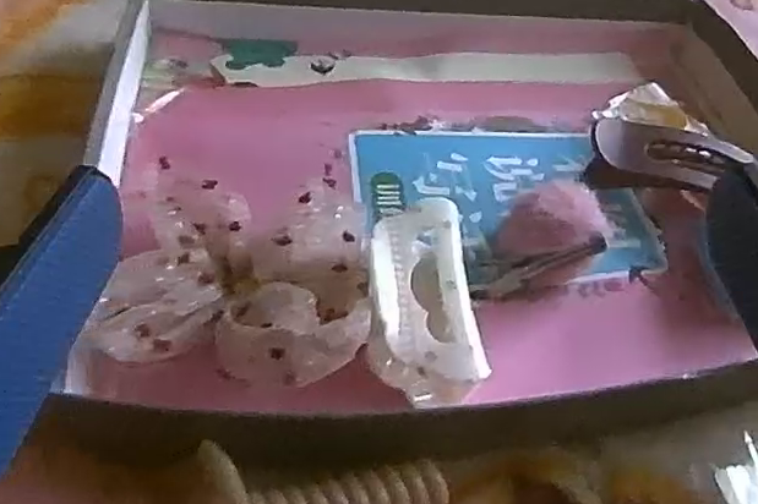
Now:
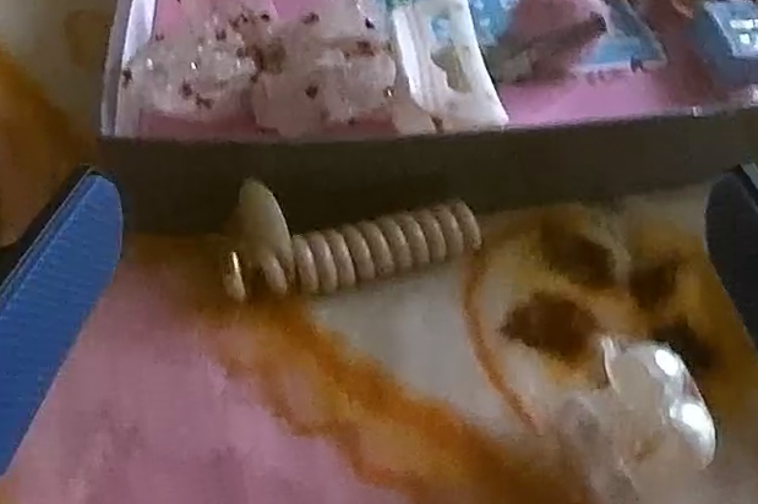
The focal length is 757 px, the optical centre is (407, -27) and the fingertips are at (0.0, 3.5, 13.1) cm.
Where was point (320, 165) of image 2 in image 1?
[281, 432]
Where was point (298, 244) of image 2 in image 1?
[255, 502]
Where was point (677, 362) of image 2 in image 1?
out of view
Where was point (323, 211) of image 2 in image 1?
[284, 467]
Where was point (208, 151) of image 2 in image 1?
[162, 412]
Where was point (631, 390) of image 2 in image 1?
out of view
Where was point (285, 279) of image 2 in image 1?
out of view
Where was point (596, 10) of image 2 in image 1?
[596, 229]
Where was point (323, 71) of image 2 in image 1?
[290, 335]
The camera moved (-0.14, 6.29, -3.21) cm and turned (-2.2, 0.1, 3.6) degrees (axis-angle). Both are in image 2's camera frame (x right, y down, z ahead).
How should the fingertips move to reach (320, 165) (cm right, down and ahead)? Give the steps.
Same point in image 1: (281, 432)
Lens distortion: too large to triangulate
Depth ≈ 20.8 cm
Right of the camera ≈ -2.5 cm
Down from the camera ≈ 5.4 cm
From the fingertips = (right, down, depth) - fingertips = (-2.5, 5.4, 20.8) - (0.0, 3.5, 13.1) = (-2.5, 1.9, 7.7) cm
Between the fingers? no
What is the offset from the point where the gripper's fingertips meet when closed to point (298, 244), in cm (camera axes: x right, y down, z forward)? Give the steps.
Same point in image 1: (255, 502)
Lens distortion: too large to triangulate
Depth ≈ 20.1 cm
Right of the camera ≈ -3.1 cm
Down from the camera ≈ 7.6 cm
From the fingertips = (right, down, depth) - fingertips = (-3.1, 7.6, 20.1) - (0.0, 3.5, 13.1) = (-3.1, 4.1, 7.0) cm
Between the fingers? no
